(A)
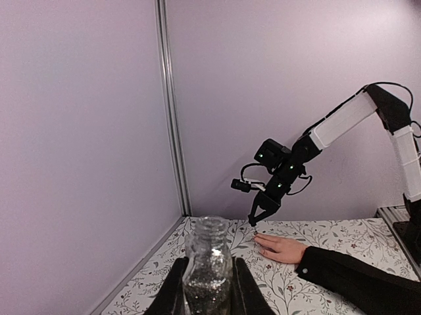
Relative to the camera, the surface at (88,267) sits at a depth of 407 millimeters.
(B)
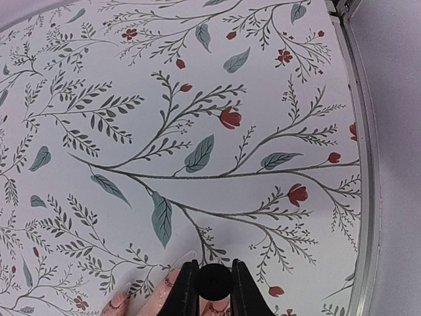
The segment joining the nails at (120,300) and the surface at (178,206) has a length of 85 millimeters.
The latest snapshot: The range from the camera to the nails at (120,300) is 130 millimeters.
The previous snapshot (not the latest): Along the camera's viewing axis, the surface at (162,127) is 749 millimeters out.
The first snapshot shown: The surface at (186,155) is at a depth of 821 millimeters.
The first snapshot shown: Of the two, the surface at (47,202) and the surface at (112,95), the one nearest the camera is the surface at (47,202).
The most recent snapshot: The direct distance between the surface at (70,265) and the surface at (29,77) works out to 200 millimeters.
